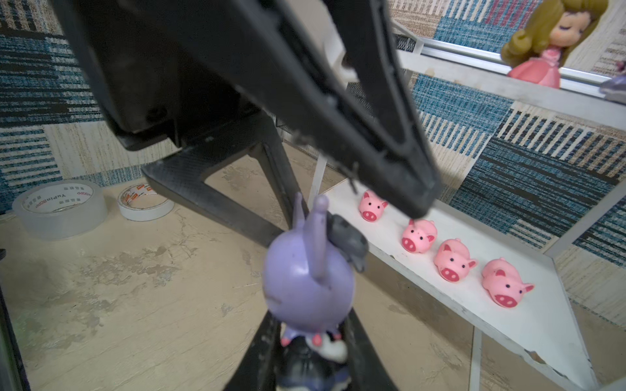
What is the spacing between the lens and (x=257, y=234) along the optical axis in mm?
99

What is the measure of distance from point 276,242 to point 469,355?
0.436m

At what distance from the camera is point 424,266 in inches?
9.36

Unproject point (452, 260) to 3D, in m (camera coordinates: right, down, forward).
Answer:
(0.144, 0.065, 0.223)

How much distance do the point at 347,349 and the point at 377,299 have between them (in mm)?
361

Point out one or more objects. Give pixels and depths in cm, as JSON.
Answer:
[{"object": "lilac eared toy", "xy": [304, 281], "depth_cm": 6.3}]

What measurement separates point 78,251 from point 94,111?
0.283 m

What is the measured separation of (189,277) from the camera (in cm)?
34.6

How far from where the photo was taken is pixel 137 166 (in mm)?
563

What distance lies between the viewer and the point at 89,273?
0.318 m

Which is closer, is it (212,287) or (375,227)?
(375,227)

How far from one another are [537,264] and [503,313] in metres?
0.143

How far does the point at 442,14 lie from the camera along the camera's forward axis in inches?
19.75

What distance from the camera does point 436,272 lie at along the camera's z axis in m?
0.233

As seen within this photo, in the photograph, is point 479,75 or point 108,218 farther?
point 108,218

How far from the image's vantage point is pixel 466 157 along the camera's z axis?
56.5 centimetres

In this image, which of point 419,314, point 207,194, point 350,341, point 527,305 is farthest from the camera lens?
point 419,314

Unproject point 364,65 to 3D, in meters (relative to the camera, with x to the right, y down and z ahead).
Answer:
(0.015, -0.032, 0.059)
